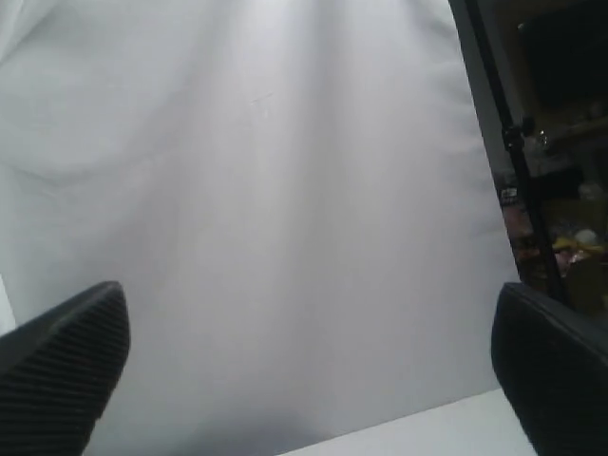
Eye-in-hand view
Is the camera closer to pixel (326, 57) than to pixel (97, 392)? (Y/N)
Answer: N.
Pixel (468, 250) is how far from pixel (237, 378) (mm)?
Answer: 416
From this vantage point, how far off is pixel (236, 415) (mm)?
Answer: 748
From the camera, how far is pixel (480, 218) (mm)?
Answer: 728
